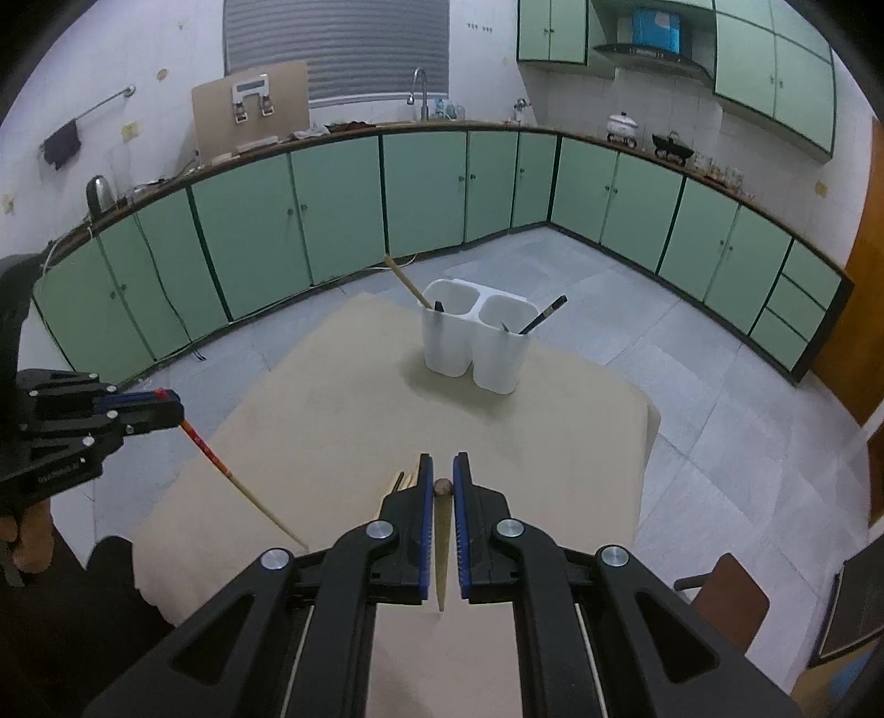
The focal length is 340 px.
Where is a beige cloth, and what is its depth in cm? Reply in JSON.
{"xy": [320, 434], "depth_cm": 43.0}
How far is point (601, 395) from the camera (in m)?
0.485
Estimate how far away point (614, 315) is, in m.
1.538
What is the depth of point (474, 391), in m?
0.487
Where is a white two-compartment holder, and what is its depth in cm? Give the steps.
Position in the image: (464, 335)
Edges: (422, 318), (526, 350)
Span in pixels = sqrt((526 - 422)^2 + (350 - 318)^2) = 109 px
Physical span ≈ 13.9 cm
Depth = focal length * physical span / span in pixels = 340 * 13.9 / 109 = 43.4 cm
